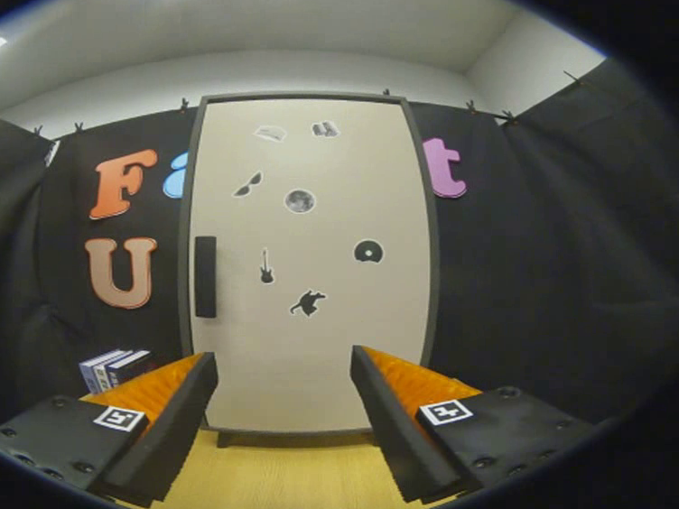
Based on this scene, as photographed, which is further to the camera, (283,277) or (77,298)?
(77,298)

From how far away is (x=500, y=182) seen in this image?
3.613ft

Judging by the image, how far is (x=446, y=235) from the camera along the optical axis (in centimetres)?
105.3

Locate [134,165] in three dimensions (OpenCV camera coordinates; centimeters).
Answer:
(-84.9, -44.7, 98.5)

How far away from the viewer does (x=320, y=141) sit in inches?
20.51

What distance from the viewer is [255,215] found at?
0.486m

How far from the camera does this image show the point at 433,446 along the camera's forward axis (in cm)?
7.0

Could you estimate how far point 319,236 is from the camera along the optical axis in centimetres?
50.2

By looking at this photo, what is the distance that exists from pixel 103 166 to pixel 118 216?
1.020 feet

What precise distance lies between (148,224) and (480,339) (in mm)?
1402

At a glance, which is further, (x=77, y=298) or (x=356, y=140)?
(x=77, y=298)

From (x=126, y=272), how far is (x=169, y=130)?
73.9cm

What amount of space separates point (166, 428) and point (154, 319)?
110.4cm

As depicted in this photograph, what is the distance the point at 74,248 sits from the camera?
2.987ft

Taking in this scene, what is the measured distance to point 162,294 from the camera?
0.954 metres

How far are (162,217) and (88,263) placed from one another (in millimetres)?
444

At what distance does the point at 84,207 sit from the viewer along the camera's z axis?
3.053 feet

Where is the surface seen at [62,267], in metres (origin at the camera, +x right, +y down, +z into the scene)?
(-1.207, 0.070, 0.883)

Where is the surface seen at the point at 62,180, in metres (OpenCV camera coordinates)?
(-1.292, -0.422, 0.906)

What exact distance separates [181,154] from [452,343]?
54.28 inches

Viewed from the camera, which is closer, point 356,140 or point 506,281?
point 356,140
